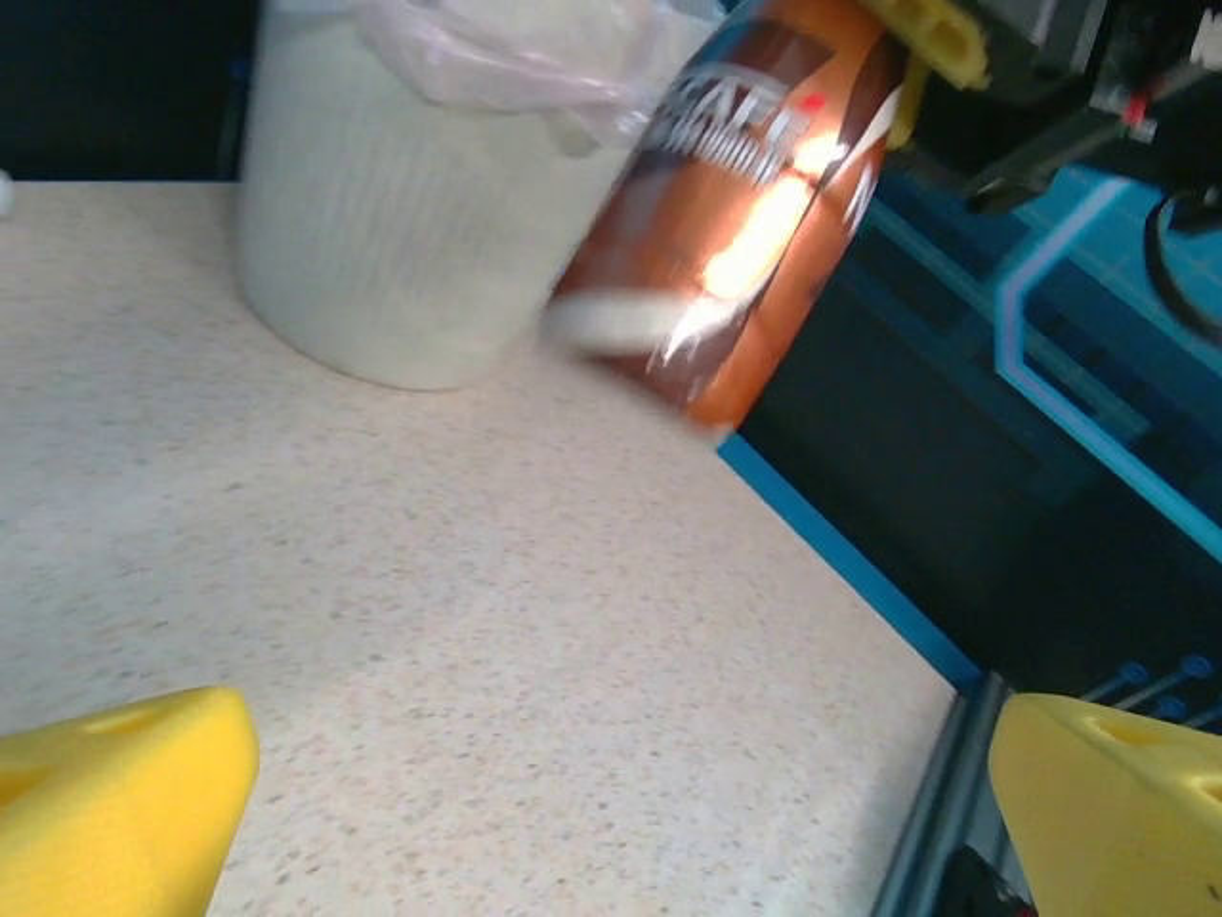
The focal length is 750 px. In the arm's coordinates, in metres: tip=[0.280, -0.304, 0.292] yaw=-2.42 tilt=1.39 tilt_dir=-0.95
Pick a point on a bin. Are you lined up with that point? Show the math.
Bin: at (392, 251)
Going straight down, the gripper lands: below the image
Error right in the image ~ -0.076 m
Error up in the image ~ 0.374 m
Image right, in the arm's axes = (cos(yaw), sin(yaw)) = (cos(-2.42), sin(-2.42)) = (-0.751, -0.661)
Image up, in the arm's axes = (-sin(yaw), cos(yaw)) = (0.661, -0.751)
Move = error right * image right + error up * image up = -0.076 * (-0.751, -0.661) + 0.374 * (0.661, -0.751) = (0.304, -0.231) m
Target = tip + move = (0.280, -0.304) + (0.304, -0.231) = (0.584, -0.535) m
Distance to move = sqrt(0.304**2 + (-0.231)**2) = 0.382 m
Lined up (within 0.02 m)? 0.382 >= 0.02, so no
